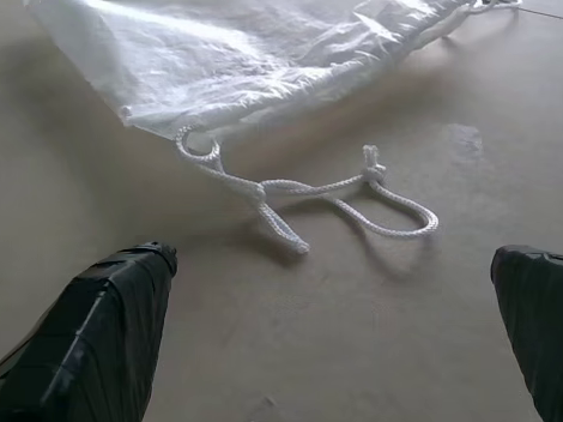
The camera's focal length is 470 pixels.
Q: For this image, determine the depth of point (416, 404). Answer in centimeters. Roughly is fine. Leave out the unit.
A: 13
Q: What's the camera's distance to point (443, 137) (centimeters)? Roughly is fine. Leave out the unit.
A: 22
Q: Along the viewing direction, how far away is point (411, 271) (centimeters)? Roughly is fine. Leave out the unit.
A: 16
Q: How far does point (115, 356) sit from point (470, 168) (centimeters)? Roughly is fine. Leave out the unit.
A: 18
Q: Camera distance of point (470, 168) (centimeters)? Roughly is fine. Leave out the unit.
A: 20
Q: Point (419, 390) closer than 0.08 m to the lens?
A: No.
